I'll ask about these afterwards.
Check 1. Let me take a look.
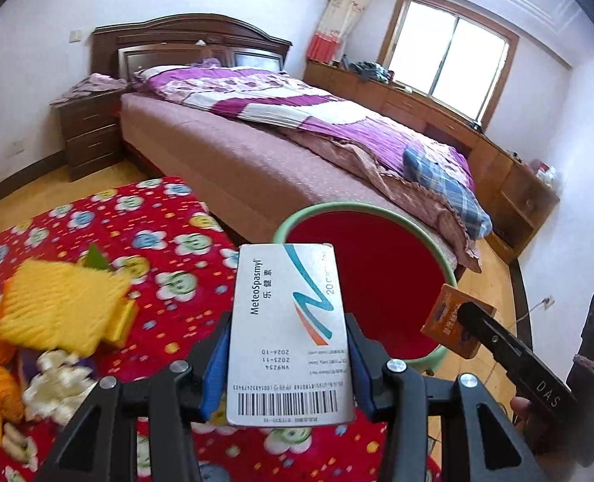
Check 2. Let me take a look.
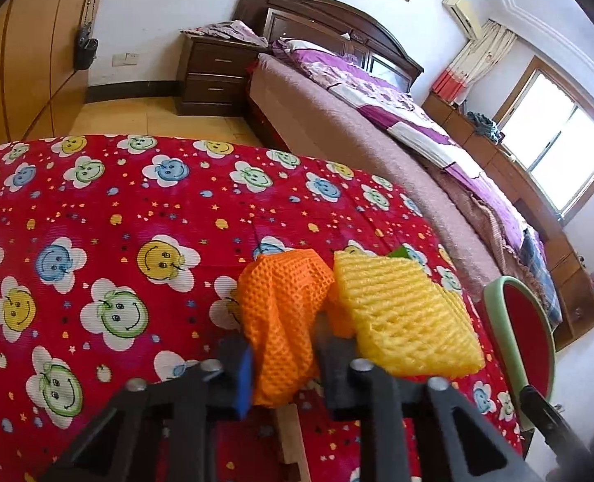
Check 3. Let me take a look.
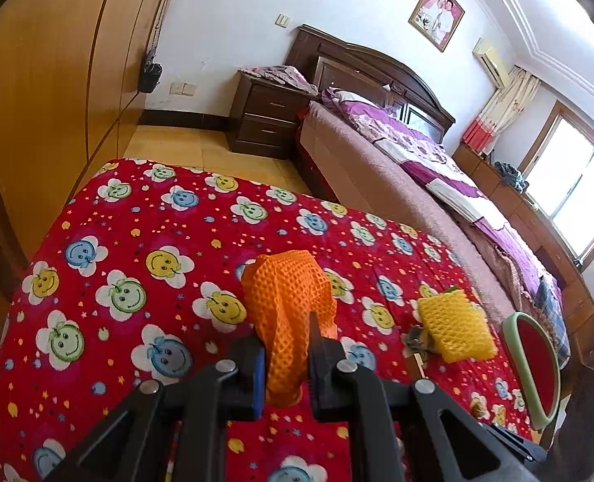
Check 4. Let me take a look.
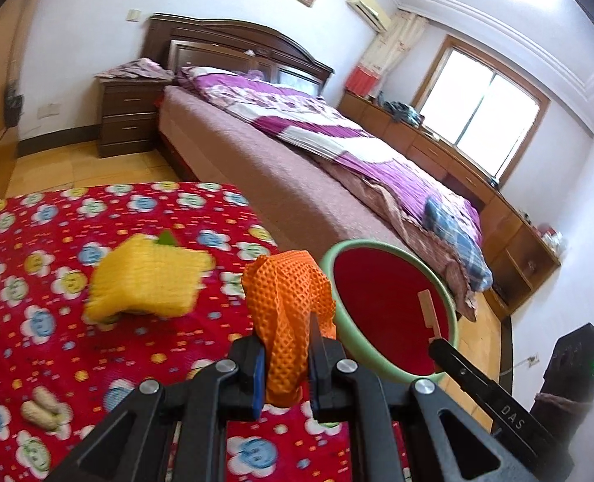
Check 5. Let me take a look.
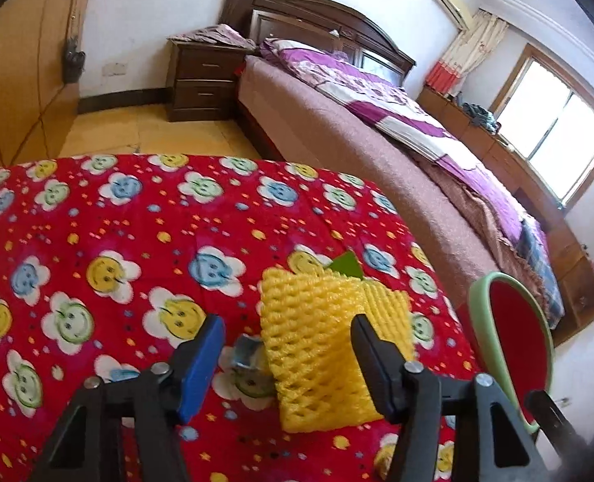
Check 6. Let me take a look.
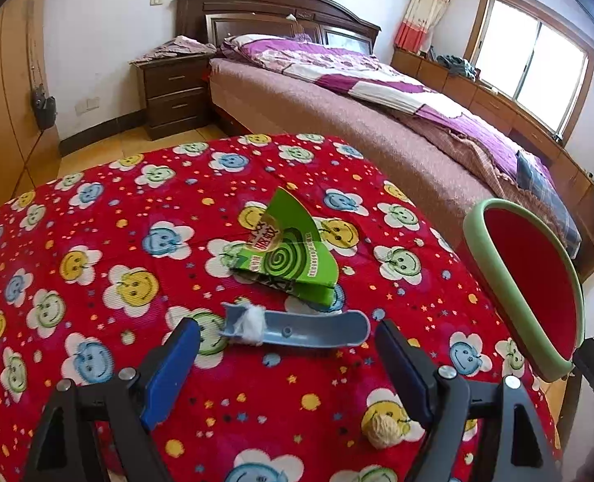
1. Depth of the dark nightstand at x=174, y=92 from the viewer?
~1.181 meters.
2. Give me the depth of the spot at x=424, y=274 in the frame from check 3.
~0.315 meters.
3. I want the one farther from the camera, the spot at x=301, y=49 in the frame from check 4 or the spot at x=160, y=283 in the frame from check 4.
The spot at x=301, y=49 in the frame from check 4.
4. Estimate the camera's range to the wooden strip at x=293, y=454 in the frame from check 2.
~0.086 meters.
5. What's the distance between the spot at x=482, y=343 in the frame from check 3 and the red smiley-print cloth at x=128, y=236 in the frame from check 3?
~0.328 meters.
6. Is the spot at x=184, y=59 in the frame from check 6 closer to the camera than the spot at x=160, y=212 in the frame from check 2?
No.
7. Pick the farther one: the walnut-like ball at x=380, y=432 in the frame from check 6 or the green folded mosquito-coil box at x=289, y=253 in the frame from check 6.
The green folded mosquito-coil box.
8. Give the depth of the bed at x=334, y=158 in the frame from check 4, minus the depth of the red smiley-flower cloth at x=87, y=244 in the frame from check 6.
0.793 meters.
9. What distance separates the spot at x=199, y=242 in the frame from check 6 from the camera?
~0.165 meters.
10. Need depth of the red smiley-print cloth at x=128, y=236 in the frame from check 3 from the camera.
~0.180 meters.
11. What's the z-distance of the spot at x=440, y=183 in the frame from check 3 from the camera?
~1.021 meters.
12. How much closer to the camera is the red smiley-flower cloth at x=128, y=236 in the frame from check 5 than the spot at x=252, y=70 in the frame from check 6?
0.893 meters.
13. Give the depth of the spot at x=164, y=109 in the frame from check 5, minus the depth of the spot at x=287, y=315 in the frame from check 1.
1.266 meters.
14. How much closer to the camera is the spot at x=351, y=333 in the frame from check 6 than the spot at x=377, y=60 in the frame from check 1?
2.443 meters.
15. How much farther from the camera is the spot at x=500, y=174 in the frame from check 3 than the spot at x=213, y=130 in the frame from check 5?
0.933 meters.
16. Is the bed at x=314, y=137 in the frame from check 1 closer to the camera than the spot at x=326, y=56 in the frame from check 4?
Yes.
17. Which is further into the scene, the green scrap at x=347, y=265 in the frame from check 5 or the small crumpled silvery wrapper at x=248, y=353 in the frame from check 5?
The green scrap.
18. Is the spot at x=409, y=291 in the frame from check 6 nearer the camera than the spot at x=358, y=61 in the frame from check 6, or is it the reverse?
The spot at x=409, y=291 in the frame from check 6.
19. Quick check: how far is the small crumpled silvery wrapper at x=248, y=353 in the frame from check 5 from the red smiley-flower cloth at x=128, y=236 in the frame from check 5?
~0.117 meters.
